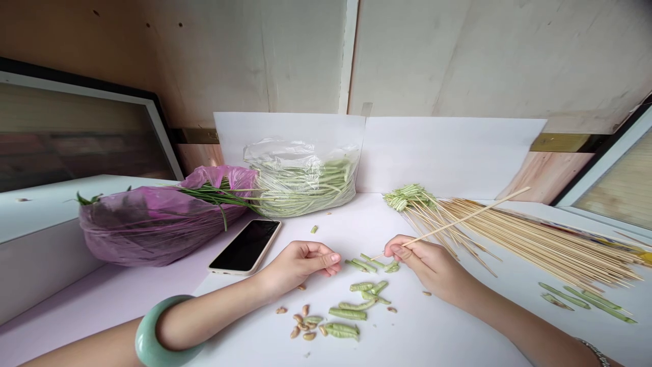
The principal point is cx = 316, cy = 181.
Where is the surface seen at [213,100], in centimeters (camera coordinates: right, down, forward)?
(-35.0, -36.5, 53.6)

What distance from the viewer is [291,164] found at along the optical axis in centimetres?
43.0

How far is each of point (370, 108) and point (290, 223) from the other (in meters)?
0.525

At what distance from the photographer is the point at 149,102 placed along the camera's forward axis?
48.6 centimetres

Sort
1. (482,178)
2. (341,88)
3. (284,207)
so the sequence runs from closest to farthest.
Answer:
(284,207), (341,88), (482,178)

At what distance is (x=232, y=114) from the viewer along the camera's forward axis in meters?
0.533

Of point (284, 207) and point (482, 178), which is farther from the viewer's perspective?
point (482, 178)

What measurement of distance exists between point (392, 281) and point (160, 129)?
834 millimetres

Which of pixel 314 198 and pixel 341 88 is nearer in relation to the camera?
pixel 314 198

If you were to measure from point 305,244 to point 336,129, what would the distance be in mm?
469

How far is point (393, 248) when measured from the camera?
212 mm

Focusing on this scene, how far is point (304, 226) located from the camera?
39.2cm

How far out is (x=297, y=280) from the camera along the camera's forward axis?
0.647ft

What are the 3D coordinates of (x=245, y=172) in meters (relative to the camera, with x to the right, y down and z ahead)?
(-0.174, -0.029, 0.389)

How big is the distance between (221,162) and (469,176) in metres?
0.946

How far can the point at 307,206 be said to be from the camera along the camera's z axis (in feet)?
1.367

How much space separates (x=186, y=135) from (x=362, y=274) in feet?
2.716

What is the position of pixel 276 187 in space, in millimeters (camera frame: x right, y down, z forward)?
(-101, 23, 400)

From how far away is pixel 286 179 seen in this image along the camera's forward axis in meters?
0.409

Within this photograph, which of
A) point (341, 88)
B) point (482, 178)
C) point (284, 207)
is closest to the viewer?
point (284, 207)

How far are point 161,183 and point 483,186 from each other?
3.315 feet

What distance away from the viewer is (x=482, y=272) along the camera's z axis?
274 mm
